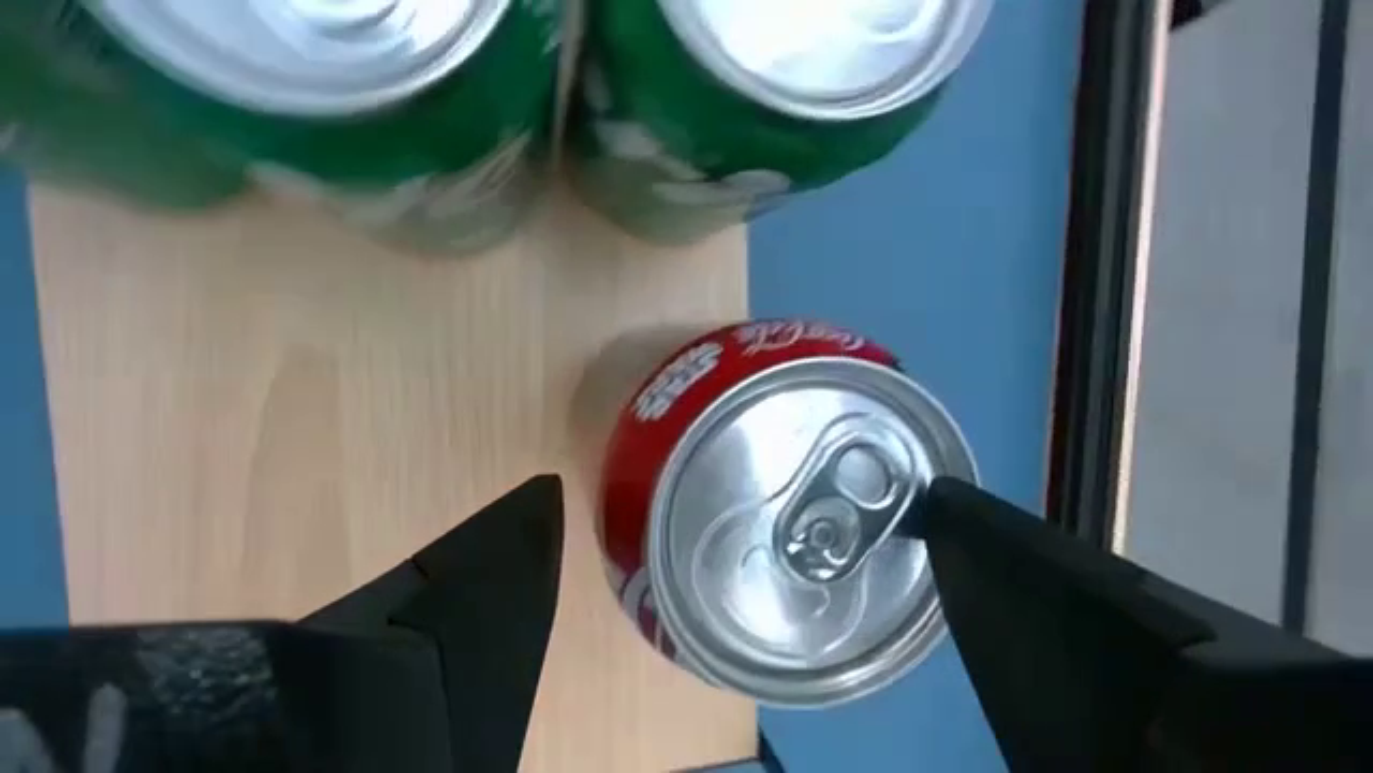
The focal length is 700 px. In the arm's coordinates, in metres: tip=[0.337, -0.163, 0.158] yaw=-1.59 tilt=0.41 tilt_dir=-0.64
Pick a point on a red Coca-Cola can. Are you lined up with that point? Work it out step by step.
Red Coca-Cola can: pixel (784, 516)
Spot straight below the gripper: (763, 507)
Gap right in the image ~ 0.002 m
Gap up in the image ~ -0.001 m
Image right, in the arm's axes = (cos(yaw), sin(yaw)) = (cos(-1.59), sin(-1.59)) = (-0.019, -1.000)
Image up, in the arm's axes = (-sin(yaw), cos(yaw)) = (1.000, -0.019)
Move = gap right * image right + gap up * image up = 0.002 * (-0.019, -1.000) + (-0.001) * (1.000, -0.019) = (-0.001, -0.002) m
New position = tip + move = (0.337, -0.163) + (-0.001, -0.002) = (0.336, -0.165) m
Length of the move = sqrt((-0.001)**2 + (-0.002)**2) = 0.002 m
Lined up (within 0.02 m)? 0.002 < 0.02, so yes
